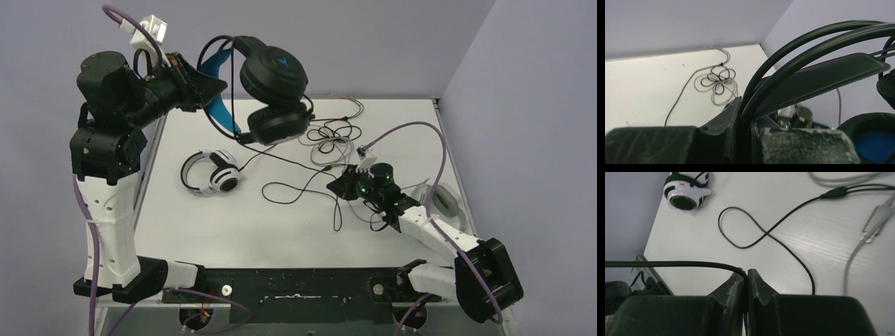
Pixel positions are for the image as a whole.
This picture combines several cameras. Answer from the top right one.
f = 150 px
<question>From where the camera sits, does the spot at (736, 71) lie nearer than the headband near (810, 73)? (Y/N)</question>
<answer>N</answer>
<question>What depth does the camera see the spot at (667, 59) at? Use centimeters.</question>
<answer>Maybe 69.9 centimeters.</answer>
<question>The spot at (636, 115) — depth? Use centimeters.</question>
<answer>Maybe 53.2 centimeters.</answer>
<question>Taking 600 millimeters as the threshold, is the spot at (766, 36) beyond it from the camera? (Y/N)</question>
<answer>Y</answer>
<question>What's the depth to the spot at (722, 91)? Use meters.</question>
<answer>0.752 meters, roughly.</answer>
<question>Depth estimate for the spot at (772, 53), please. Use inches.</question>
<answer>It's roughly 42.9 inches from the lens.</answer>
